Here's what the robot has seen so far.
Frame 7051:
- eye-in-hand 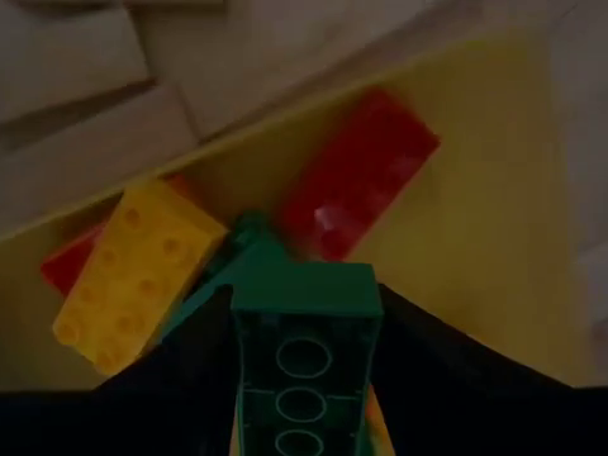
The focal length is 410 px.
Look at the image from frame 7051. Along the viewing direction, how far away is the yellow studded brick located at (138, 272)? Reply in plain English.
Roughly 13.1 cm.
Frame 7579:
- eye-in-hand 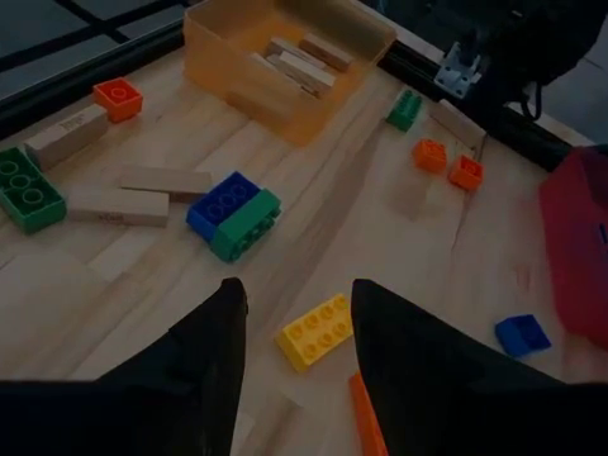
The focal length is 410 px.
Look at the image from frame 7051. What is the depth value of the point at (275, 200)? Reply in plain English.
17.8 cm.
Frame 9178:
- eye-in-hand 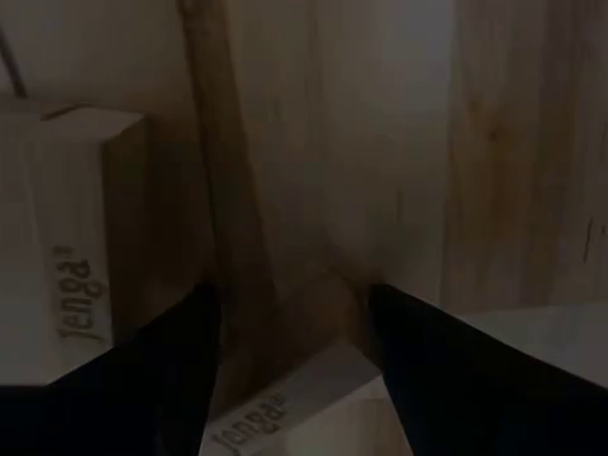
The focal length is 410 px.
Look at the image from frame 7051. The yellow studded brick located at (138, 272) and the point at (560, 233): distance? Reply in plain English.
About 19.7 cm.
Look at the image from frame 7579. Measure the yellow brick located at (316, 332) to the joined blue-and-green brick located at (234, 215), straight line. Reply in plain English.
10.9 cm
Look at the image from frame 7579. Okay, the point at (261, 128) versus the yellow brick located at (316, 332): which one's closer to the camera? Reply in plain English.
It's the yellow brick located at (316, 332).
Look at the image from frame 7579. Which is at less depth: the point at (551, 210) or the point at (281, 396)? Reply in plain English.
That's the point at (281, 396).
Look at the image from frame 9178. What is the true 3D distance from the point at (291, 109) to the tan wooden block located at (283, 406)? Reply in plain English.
Straight line: 6.7 cm.
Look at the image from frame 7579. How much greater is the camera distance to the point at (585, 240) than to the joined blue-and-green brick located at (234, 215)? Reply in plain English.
Depth difference is 13.3 cm.
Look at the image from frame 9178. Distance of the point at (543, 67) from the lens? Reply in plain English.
Maybe 8.4 cm.
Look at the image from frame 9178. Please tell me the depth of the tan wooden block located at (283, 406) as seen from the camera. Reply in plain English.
Roughly 9.5 cm from the viewpoint.
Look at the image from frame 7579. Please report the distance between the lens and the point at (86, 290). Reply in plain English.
It's roughly 27.3 cm from the lens.
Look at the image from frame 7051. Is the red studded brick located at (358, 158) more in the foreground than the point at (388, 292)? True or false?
False.
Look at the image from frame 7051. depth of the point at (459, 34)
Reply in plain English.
Maybe 17.0 cm.
